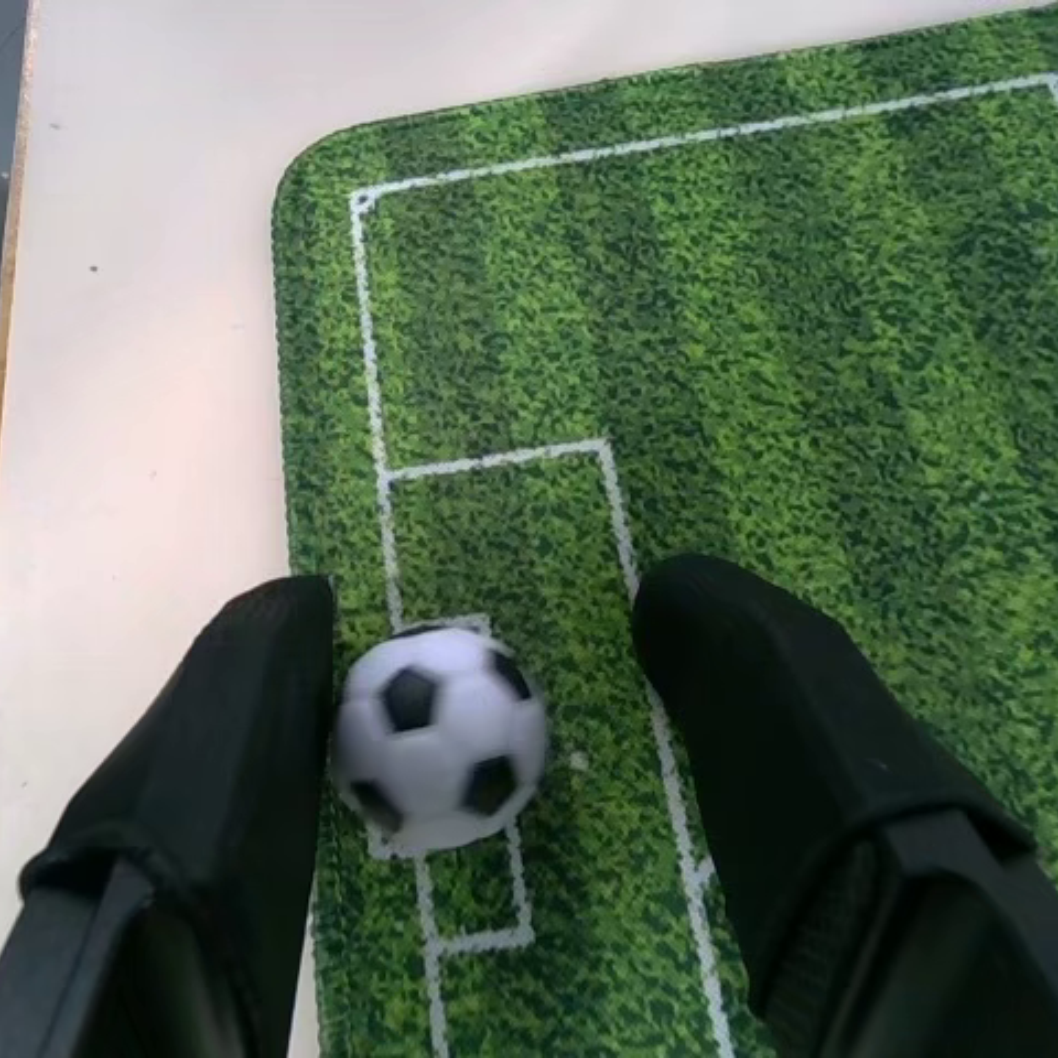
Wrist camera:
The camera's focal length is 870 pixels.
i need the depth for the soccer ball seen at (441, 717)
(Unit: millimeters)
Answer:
87 millimeters.
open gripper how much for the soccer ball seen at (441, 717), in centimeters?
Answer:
2.2 centimeters.
